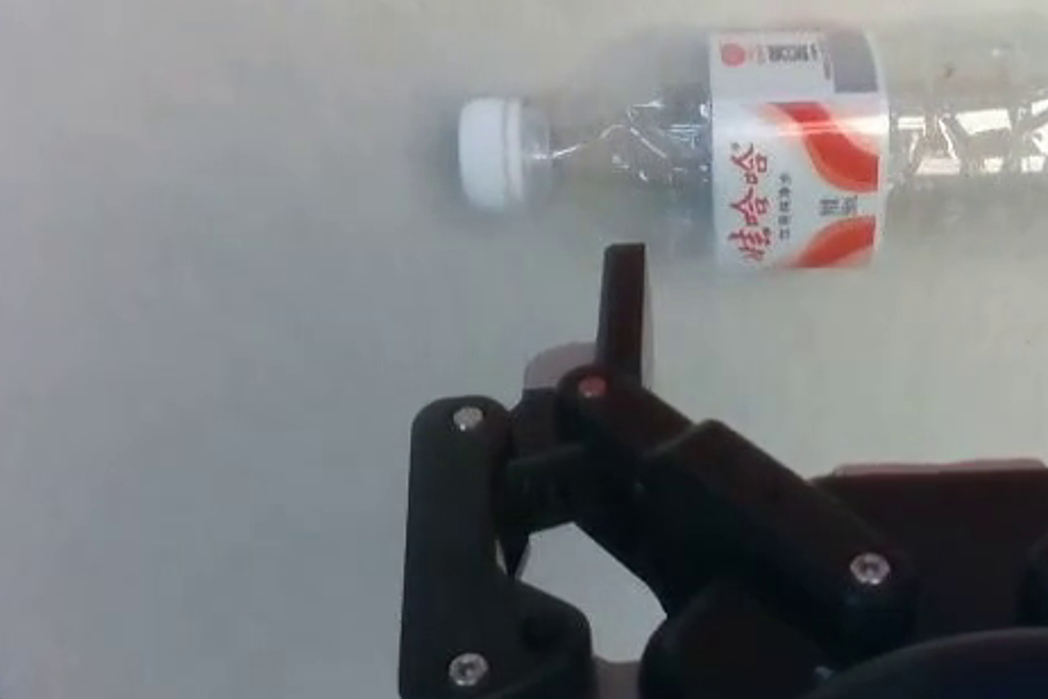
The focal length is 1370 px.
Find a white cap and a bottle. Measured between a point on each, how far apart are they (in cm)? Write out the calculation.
White cap: at (491, 123), depth ≈ 39.4 cm
Bottle: at (815, 146), depth ≈ 37.8 cm
Gap across the image ≈ 9.2 cm
Depth gap = 39.4 - 37.8 = 1.6 cm
Distance = √(gap across the image² + depth gap²) = √(9.2² + 1.6²) = 9.3 cm
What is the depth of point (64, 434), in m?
0.502
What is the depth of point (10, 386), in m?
0.490
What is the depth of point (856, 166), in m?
0.380
